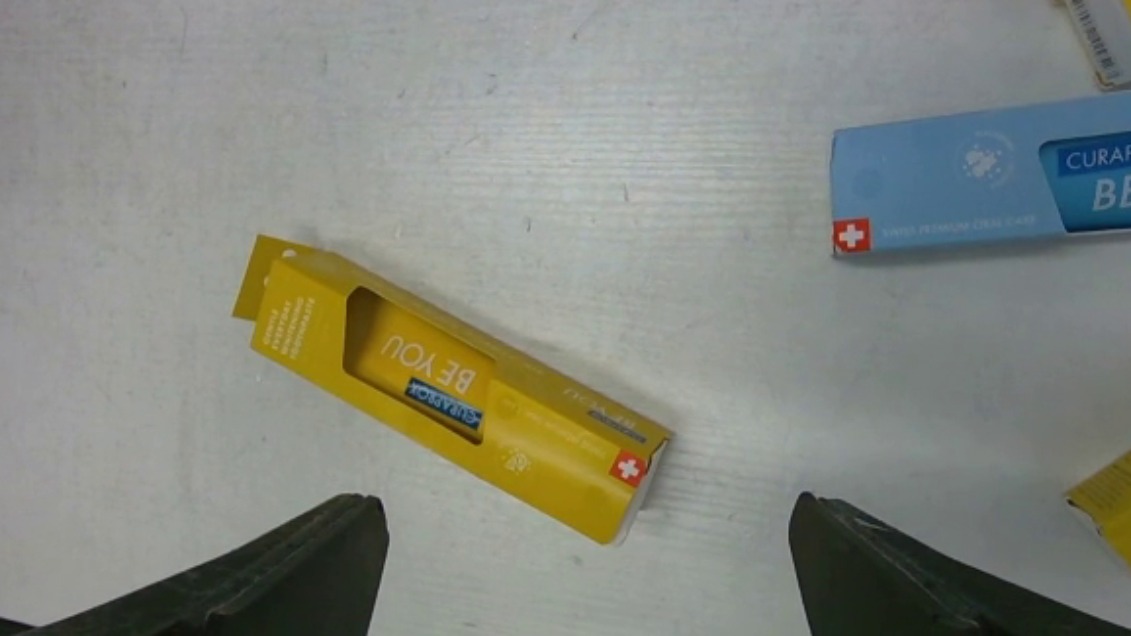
the yellow carton seen at (568, 451) width across:
0.048m.
distance camera to the blue carton seen at (1130, 157):
0.210m.
the yellow carton seen at (568, 451) / the blue carton seen at (1130, 157) distance:
0.185m.
